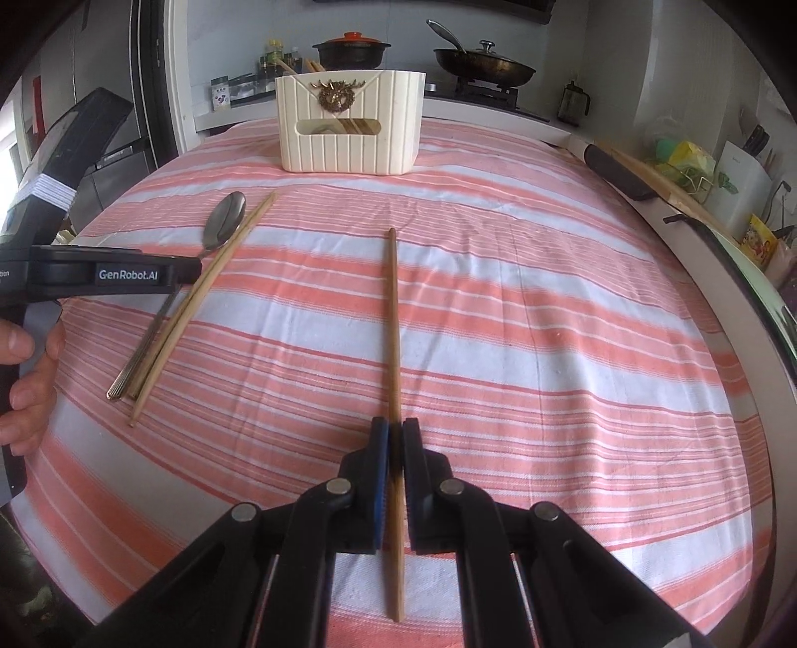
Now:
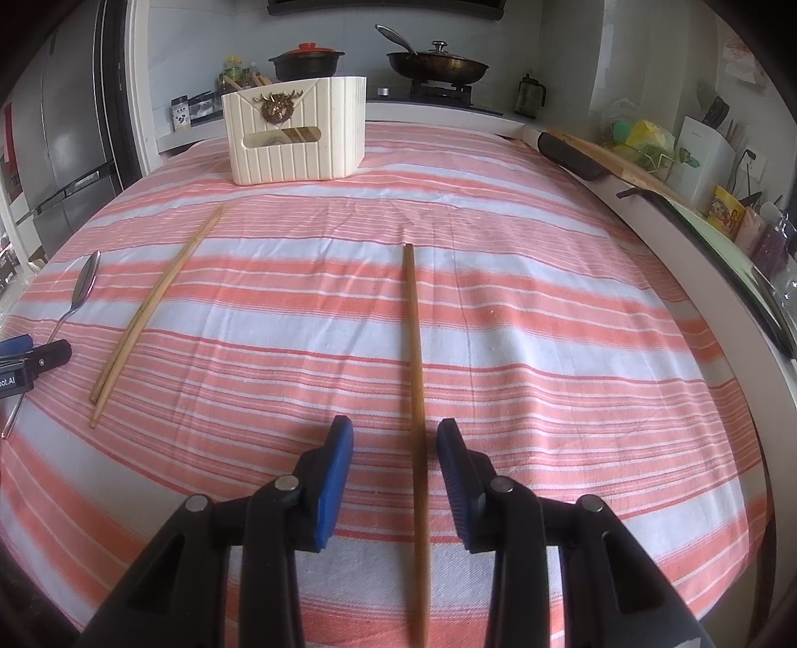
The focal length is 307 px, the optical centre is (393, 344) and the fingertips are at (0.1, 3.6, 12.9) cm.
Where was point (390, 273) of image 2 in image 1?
[460, 285]
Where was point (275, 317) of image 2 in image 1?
[343, 321]
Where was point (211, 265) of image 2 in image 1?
[267, 256]
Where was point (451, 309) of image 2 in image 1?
[520, 328]
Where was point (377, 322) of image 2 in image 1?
[451, 336]
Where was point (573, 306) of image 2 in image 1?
[626, 333]
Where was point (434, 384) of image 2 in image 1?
[507, 405]
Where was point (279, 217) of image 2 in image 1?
[337, 211]
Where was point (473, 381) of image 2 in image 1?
[542, 404]
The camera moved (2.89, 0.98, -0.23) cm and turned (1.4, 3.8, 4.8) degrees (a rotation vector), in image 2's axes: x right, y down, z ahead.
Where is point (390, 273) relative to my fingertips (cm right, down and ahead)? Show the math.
Same point in image 1: (460, 285)
Lens distortion: small
Without the rotation = (460, 285) rotated by (-1.4, -3.8, -4.8) degrees = (434, 289)
Shift in x = 434 − 390 = 44 px
Pixels from centre = 434 − 393 = 41 px
Depth = (focal length × move right − pixels from centre × move ahead) / shift = (307 × 2.89 − 41 × (-0.23)) / 44 = (887.23 − (-9.43)) / 44 = 896.66 / 44 = 20.4 cm
Right of the camera = (x − centre x) × depth / focal length = (390 − 393) × 20.4 / 307 = -0.2 cm
Down from the camera = (y − centre y) × depth / focal length = (273 − 344) × 20.4 / 307 = -4.7 cm
Offset = (right, down, depth) − fingertips = (-0.2, -4.7, 20.4) − (0.1, 3.6, 12.9) = (-0.3, -8.3, 7.5) cm
Between the fingers? no
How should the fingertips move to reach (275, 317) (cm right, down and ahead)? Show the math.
Same point in image 1: (343, 321)
Lens distortion: too large to triangulate
Depth by eye ≈ 16.6 cm
Right of the camera ≈ -6.7 cm
Down from the camera ≈ -1.6 cm
Offset = (right, down, depth) − fingertips = (-6.7, -1.6, 16.6) − (0.1, 3.6, 12.9) = (-6.8, -5.2, 3.7) cm
Between the fingers? no
